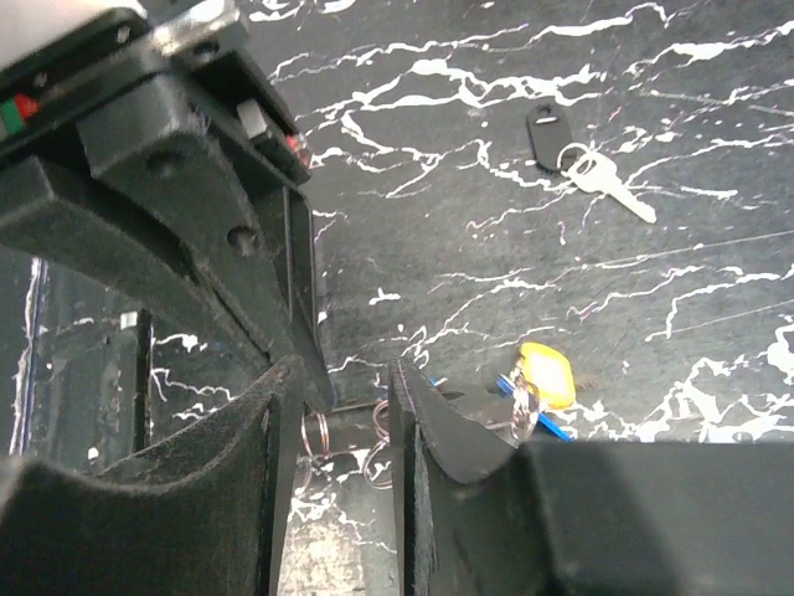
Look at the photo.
> How far the fingers are from the yellow tag located at (546, 366)? (in m)
0.140
> Side offset from my fingertips to the silver key located at (594, 170)? (in m)
0.135 right
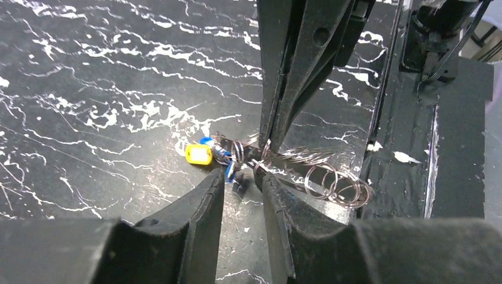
> How far the fingers are from the yellow tag located at (198, 152)? (in m)
0.152
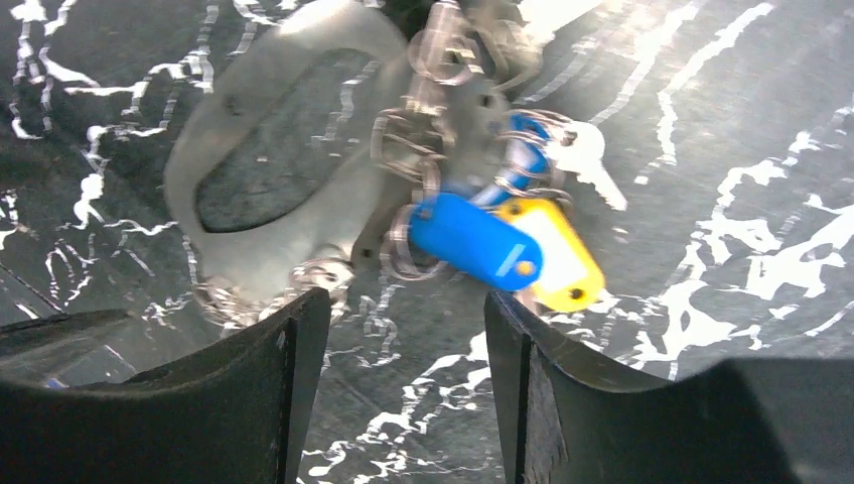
> How far the fingers are from the yellow tag located at (567, 287)? (in m)
0.057
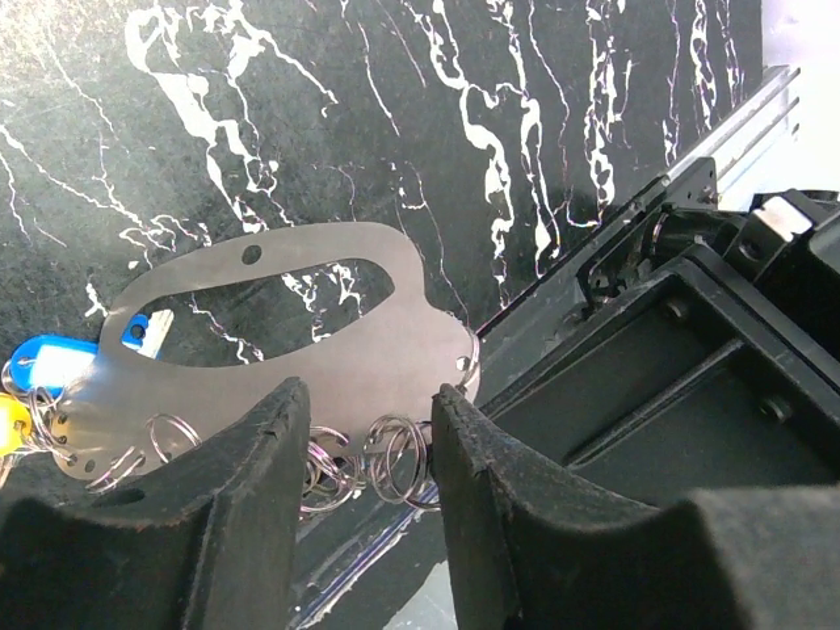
> How far the fingers are from the blue tag located at (53, 357)? (in m)
0.125
